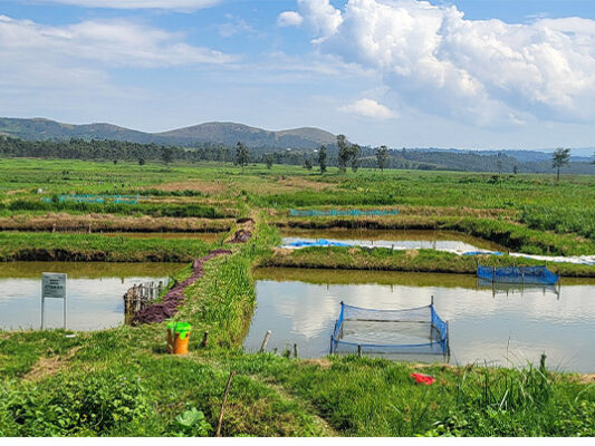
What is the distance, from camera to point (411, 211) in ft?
131

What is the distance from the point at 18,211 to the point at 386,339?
93.3ft

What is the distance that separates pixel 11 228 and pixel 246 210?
14332mm

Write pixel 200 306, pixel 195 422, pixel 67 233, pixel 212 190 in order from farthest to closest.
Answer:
pixel 212 190 → pixel 67 233 → pixel 200 306 → pixel 195 422

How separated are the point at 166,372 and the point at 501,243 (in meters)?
25.3

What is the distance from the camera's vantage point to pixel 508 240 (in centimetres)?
3053

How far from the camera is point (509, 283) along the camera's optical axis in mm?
21601

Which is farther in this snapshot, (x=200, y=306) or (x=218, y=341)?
(x=200, y=306)

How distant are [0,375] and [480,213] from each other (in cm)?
3419

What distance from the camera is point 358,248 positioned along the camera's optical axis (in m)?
25.1

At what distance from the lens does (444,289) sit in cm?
2092

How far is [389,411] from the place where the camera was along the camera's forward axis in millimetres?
8012

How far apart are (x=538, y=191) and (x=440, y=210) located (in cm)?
2570

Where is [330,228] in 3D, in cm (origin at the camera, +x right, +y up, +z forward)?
(217, -33, 3634)

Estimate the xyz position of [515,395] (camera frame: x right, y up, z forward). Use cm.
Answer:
(274, -217, 705)

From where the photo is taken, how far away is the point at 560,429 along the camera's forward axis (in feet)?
19.6

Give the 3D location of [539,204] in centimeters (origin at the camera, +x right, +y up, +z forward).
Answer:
(1850, 141, 4276)

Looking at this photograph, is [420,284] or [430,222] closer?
[420,284]

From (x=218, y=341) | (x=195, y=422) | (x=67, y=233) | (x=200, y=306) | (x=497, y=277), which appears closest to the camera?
(x=195, y=422)

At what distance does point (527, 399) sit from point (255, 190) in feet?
174

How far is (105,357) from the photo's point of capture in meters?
11.0

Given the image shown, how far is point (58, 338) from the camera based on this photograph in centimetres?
1238

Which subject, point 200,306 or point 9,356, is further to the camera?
point 200,306
